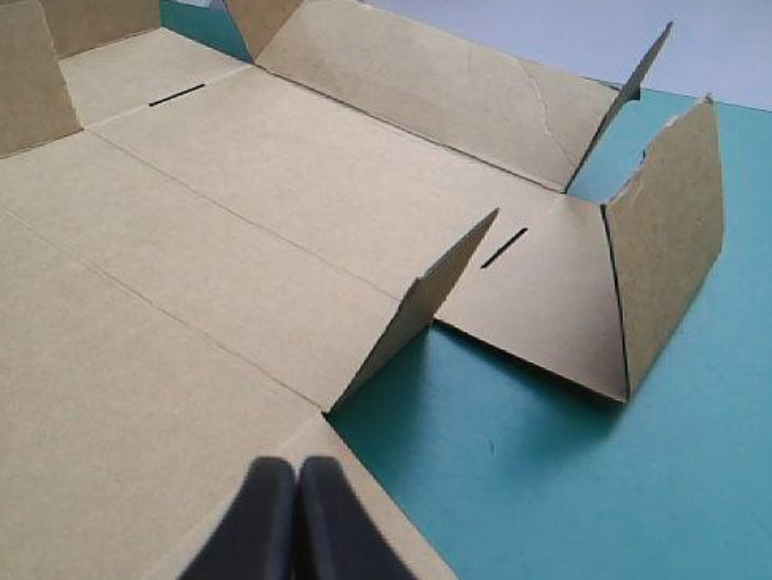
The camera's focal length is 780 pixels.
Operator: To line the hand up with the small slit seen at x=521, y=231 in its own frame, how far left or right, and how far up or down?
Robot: Shift 0.145 m to the right and 0.057 m down.
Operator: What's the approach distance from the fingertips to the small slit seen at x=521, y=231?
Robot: 0.373 m along the approach axis.
